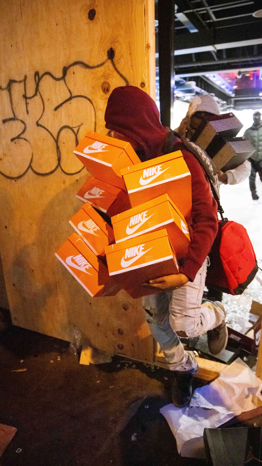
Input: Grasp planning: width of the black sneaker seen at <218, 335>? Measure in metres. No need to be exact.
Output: 0.12 m
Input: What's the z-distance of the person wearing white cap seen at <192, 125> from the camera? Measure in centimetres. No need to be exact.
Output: 211 cm
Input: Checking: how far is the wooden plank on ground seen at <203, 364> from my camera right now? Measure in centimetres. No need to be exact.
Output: 202 cm
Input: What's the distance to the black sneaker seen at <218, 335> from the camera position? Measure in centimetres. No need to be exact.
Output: 186 cm
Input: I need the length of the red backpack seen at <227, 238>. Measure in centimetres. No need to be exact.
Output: 80 cm
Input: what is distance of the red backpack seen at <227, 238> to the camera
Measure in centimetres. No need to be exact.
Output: 152 cm
